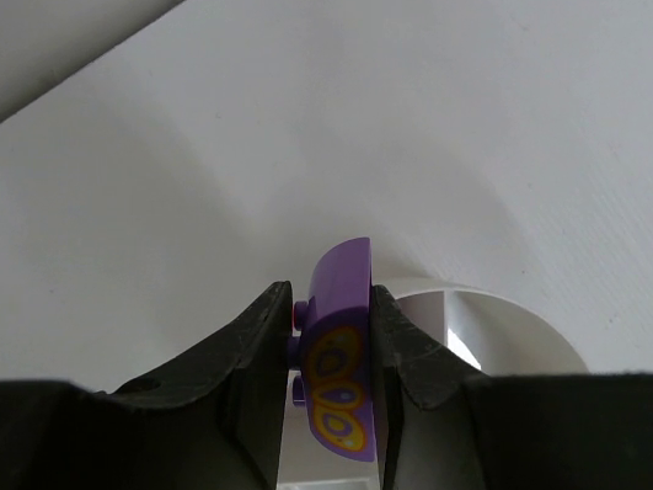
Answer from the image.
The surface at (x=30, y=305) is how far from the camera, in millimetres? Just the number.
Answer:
262
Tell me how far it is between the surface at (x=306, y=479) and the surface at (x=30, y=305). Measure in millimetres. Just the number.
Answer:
179
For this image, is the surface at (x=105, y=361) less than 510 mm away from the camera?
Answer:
yes
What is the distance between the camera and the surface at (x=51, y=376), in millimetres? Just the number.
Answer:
263
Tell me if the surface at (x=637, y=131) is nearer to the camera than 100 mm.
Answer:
no
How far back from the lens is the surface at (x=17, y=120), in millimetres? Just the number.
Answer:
261
